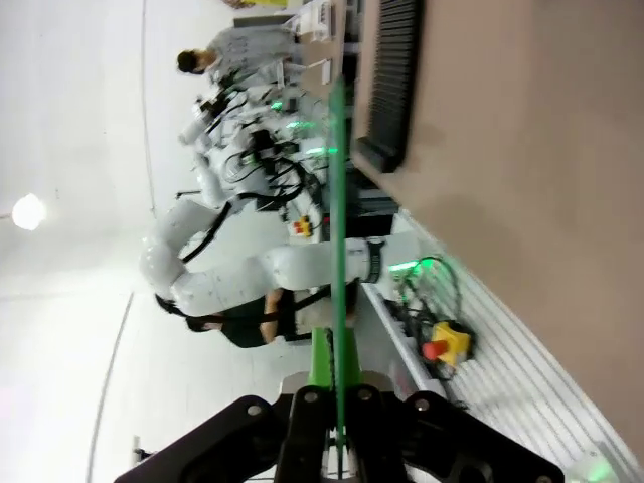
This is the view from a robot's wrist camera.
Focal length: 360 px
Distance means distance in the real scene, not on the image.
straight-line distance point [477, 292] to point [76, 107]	212.4 in
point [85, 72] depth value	148.6 in
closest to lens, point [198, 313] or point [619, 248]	Point [619, 248]
